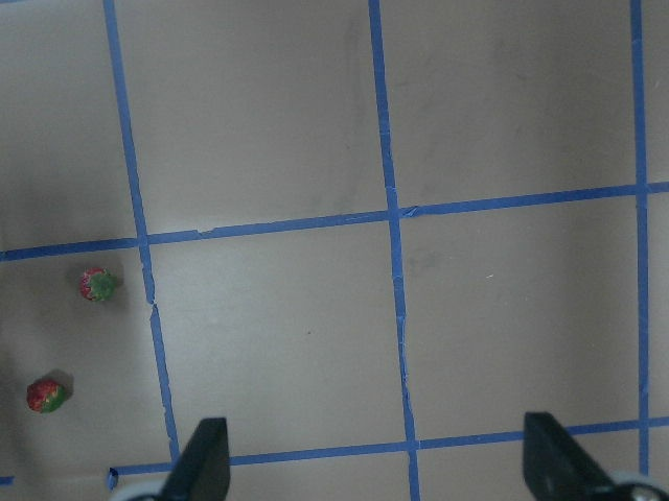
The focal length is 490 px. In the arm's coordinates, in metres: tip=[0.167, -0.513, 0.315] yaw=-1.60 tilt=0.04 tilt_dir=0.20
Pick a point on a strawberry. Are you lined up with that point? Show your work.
Strawberry: at (45, 391)
Where the gripper would land: (354, 288)
Offset right in the image ≈ -0.304 m
Offset up in the image ≈ -0.092 m
Image right, in the arm's axes = (cos(yaw), sin(yaw)) = (cos(-1.60), sin(-1.60)) = (-0.029, -1.000)
Image up, in the arm's axes = (-sin(yaw), cos(yaw)) = (1.000, -0.029)
Move = offset right × image right + offset up × image up = -0.304 × (-0.029, -1.000) + (-0.092) × (1.000, -0.029) = (-0.083, 0.307) m
Goal = tip + move = (0.167, -0.513) + (-0.083, 0.307) = (0.084, -0.206) m
Distance to move = √((-0.083)² + 0.307²) = 0.318 m
Lined up (within 0.02 m)? 0.318 ≥ 0.02, so no
